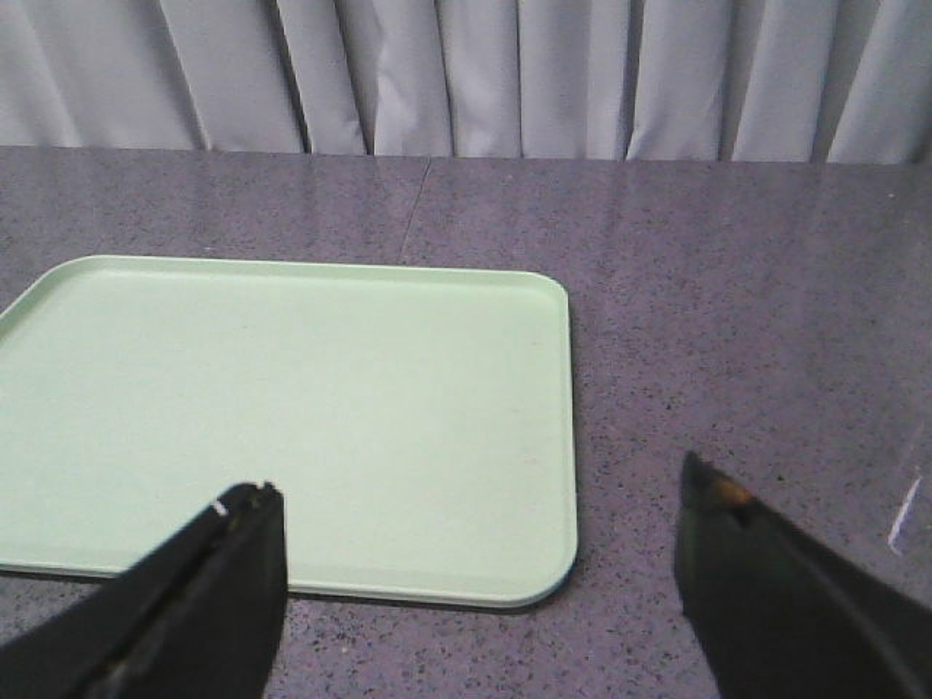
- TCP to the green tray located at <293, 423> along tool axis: 26 centimetres
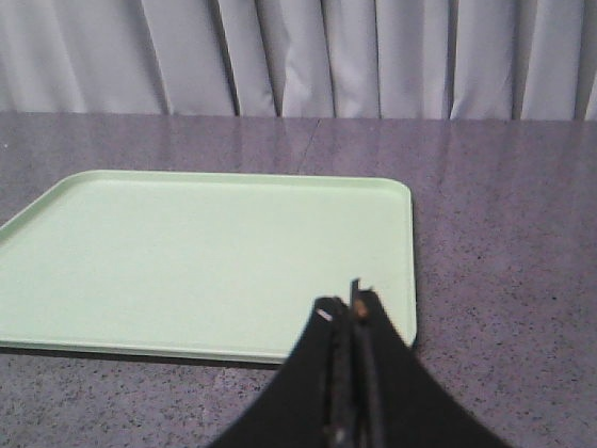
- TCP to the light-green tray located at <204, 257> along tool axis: 30 centimetres
